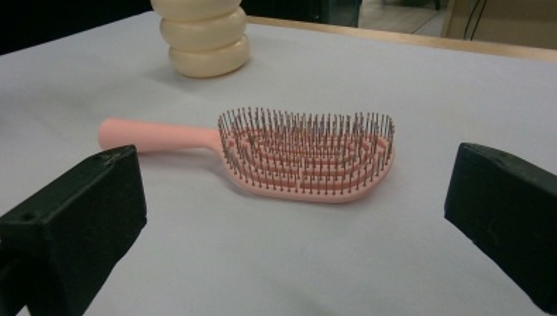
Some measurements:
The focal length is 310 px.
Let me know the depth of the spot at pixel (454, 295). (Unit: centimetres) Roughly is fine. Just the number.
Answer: 14
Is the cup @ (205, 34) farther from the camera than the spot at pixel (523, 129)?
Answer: Yes.
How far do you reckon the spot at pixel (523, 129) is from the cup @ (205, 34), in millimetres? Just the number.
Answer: 306
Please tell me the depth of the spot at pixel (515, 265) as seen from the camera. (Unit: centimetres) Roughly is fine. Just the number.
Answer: 7
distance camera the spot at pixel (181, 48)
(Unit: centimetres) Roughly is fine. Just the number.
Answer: 35
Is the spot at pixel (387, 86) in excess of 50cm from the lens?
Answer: No.
